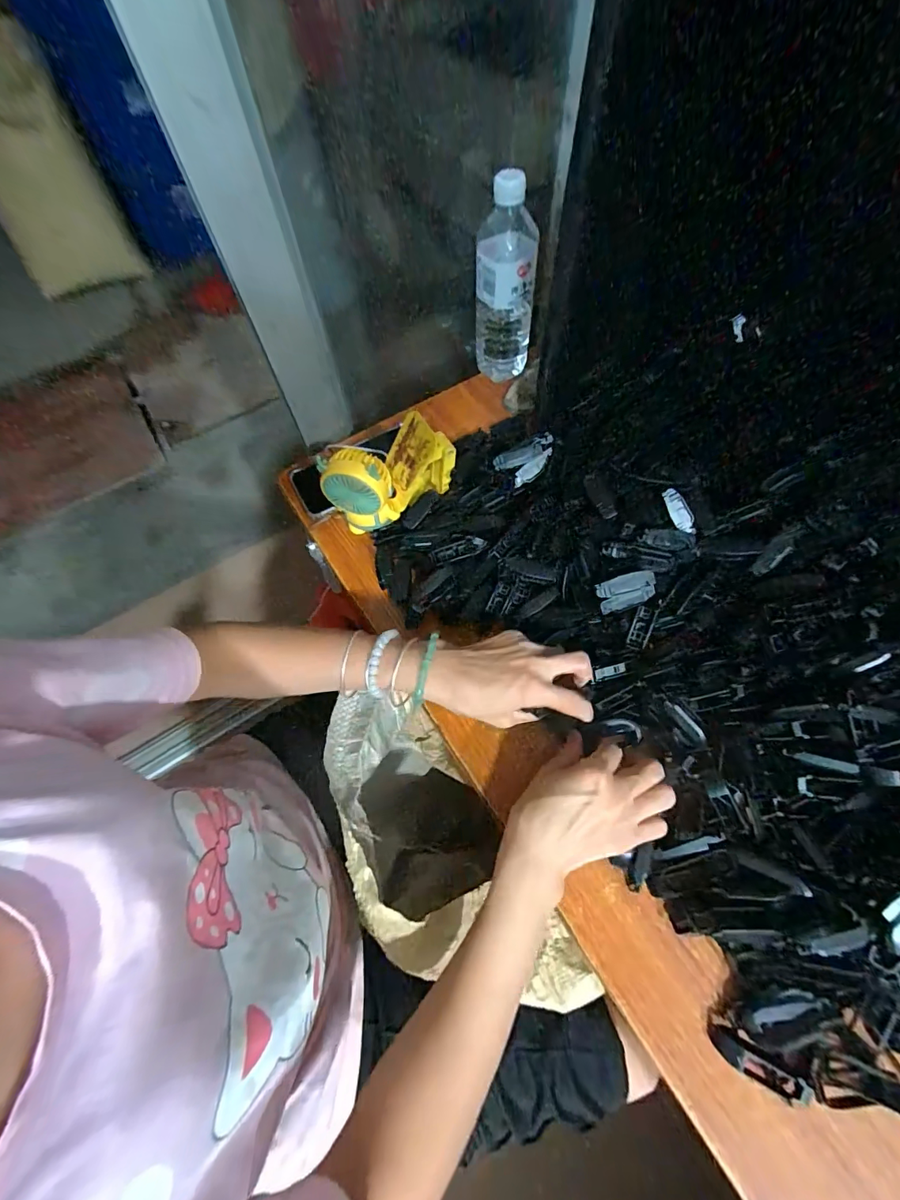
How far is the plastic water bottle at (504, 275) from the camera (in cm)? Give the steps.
Endpoints: (507, 168), (507, 380)
Real size ≈ 26.1 cm
Size in pixels = 380 − 168 = 212 px
Focal length ≈ 450 px
Depth = focal length × real size / size in pixels = 450 × 26.1 / 212 = 55.4 cm
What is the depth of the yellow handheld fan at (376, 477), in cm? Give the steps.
Endpoints: (329, 502), (450, 441)
Real size ≈ 14.6 cm
Size in pixels = √((450 − 329)² + (502 − 441)²) = 136 px
Depth = focal length × real size / size in pixels = 450 × 14.6 / 136 = 48.3 cm
